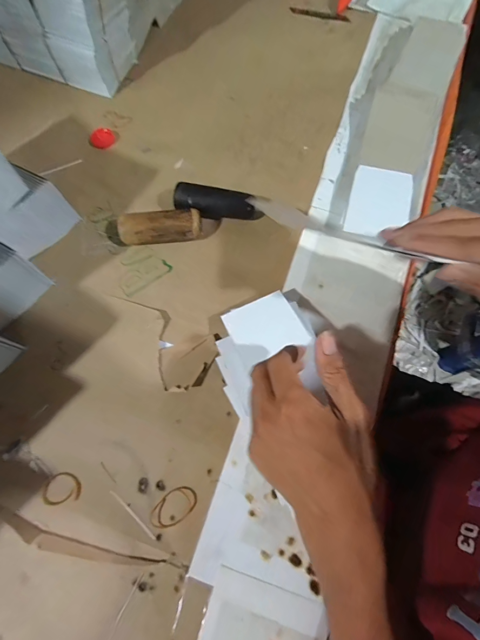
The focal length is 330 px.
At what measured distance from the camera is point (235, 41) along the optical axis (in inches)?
21.70

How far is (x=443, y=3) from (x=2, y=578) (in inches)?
38.68

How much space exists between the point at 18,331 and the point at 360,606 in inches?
16.80

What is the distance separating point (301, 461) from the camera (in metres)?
0.23

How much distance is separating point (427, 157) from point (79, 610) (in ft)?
2.18

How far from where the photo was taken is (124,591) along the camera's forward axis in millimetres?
309

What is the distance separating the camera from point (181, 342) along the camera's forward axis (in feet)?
1.27

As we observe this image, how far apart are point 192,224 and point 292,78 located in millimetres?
337

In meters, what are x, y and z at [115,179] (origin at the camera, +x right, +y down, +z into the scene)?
(-0.175, -0.197, 0.462)

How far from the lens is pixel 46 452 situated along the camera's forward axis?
35.2 cm

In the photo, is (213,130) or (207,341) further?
(213,130)

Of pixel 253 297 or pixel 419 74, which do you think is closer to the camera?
pixel 253 297

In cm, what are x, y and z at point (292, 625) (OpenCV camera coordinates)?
(4.9, 28.3, 30.4)

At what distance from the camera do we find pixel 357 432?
0.23 meters

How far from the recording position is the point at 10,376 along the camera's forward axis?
0.38m

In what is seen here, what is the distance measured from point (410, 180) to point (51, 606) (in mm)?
619

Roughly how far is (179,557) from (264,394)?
201 millimetres

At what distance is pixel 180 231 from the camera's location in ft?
1.34

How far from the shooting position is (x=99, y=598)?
1.011ft

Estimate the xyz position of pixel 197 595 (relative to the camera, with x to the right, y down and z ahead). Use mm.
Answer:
(-41, 262, 312)

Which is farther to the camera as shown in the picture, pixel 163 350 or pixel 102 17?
pixel 102 17
